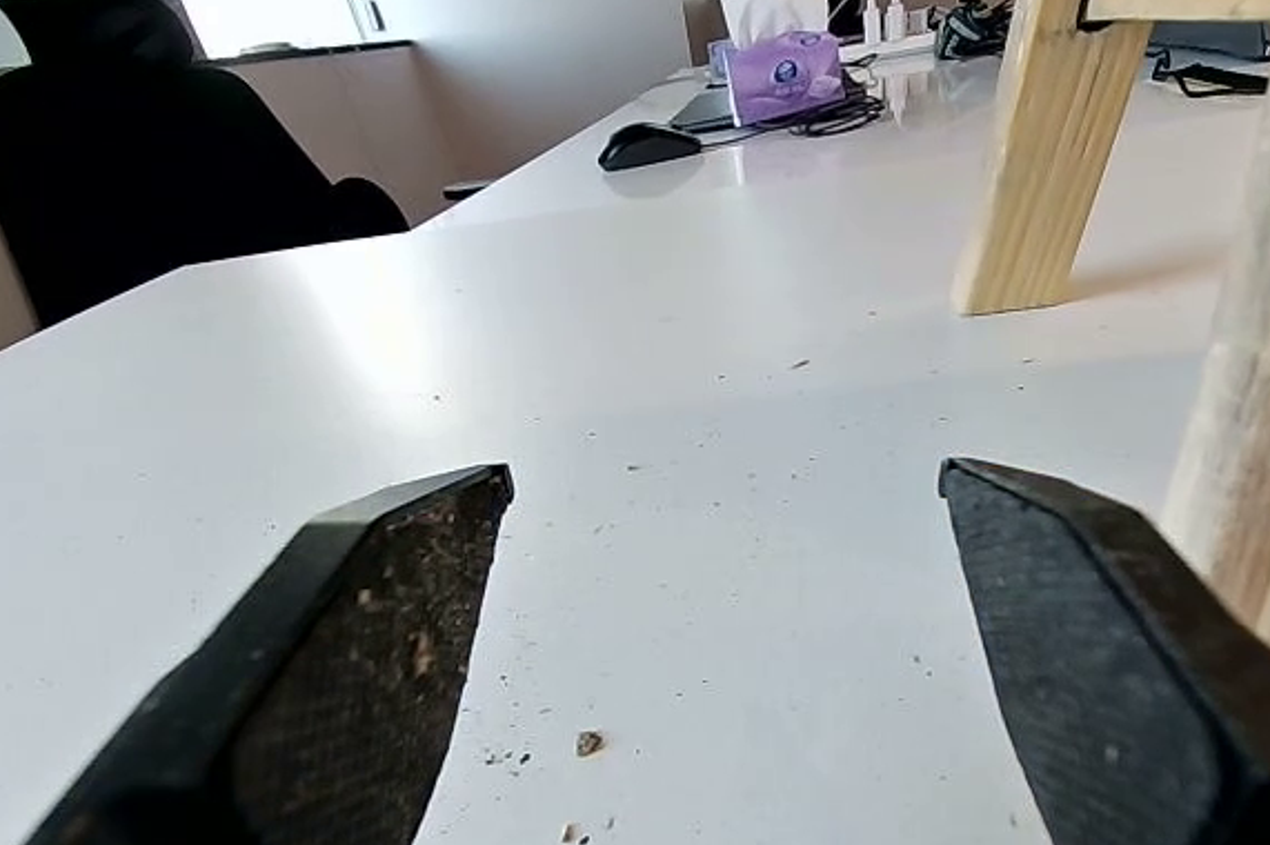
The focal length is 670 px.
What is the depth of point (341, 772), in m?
0.060
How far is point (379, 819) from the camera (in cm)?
6.5
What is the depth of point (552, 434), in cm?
25.1
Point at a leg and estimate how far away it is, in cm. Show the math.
Location: (1068, 81)
Endpoints: (1004, 63), (1125, 100)
Size in pixels = sqrt((1125 - 1004)^2 + (100 - 63)^2) = 127 px
Real size: about 4.1 cm
Depth = focal length * real size / size in pixels = 670 * 4.1 / 127 = 21.6 cm
